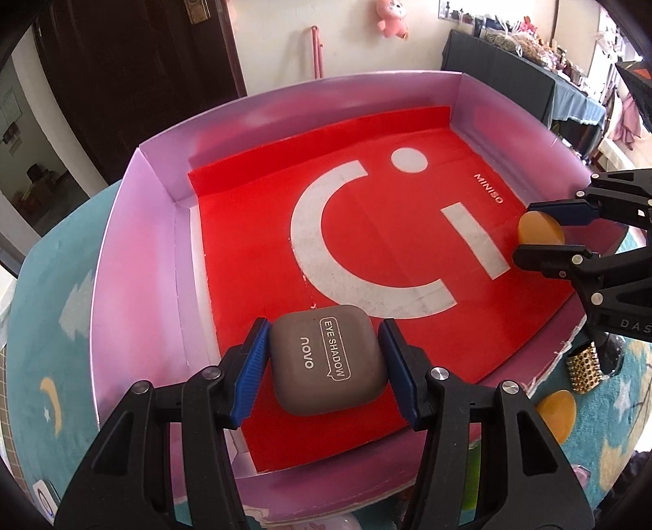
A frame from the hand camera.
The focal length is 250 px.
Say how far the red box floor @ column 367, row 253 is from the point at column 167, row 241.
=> 14.1cm
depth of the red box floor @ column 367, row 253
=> 15.3cm
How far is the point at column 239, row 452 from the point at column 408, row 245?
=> 15.7cm
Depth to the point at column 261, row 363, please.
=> 9.7cm
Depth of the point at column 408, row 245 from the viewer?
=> 15.4cm
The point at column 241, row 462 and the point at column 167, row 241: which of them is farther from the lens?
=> The point at column 167, row 241
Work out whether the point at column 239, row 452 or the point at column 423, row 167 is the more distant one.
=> The point at column 423, row 167
